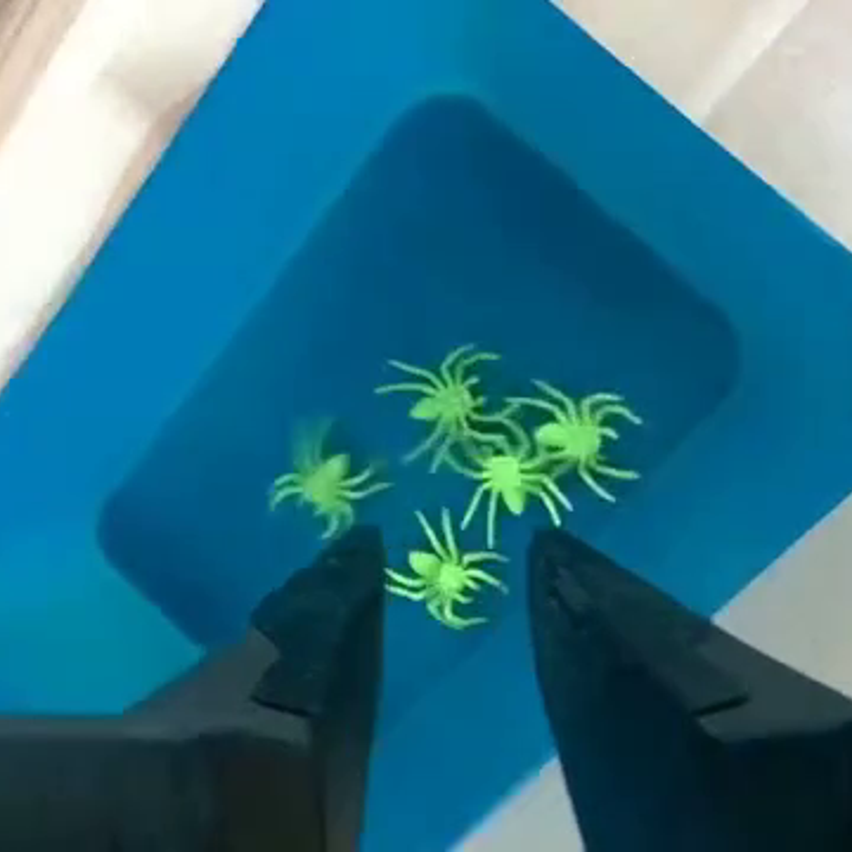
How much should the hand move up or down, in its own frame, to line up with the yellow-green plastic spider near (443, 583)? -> down by 53 mm
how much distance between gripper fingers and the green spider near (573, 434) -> 93 mm
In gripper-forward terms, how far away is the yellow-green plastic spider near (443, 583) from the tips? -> 84 mm
